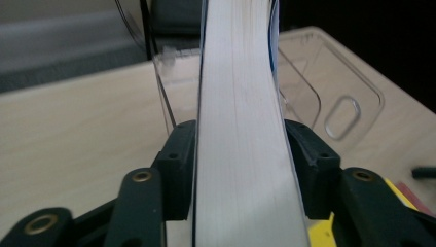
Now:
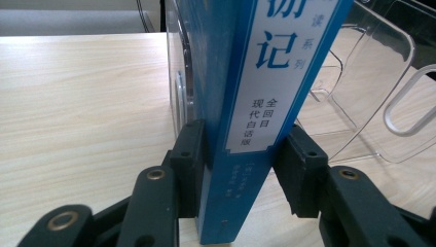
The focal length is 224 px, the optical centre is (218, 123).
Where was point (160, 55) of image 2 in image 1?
[153, 86]
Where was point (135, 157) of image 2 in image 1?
hidden
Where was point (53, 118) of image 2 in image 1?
[85, 157]
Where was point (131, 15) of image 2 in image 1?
[113, 18]
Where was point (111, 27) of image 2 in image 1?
[96, 31]
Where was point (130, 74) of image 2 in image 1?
[132, 109]
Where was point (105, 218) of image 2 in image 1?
on the gripper
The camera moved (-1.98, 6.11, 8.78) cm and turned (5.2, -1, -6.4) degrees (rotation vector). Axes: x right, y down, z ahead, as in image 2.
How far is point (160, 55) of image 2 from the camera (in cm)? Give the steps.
In image 1: (153, 86)
Lens distortion: small
With the camera's turn undone = (153, 86) rotated by (-5.2, 1, 6.4) degrees = (161, 100)
Parallax in y = 100 - 55 = 45 px
Pixels from centre = 100 - 123 = -23 px
Depth = (focal length * move down - pixels from centre * move ahead) / parallax = (224 * 6.11 - (-23) * 8.78) / 45 = (1368.64 - (-201.94)) / 45 = 1570.58 / 45 = 34.9 cm
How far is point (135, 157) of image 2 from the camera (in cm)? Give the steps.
In image 1: hidden, so can't triangulate
Depth by eye ~ 21.8 cm
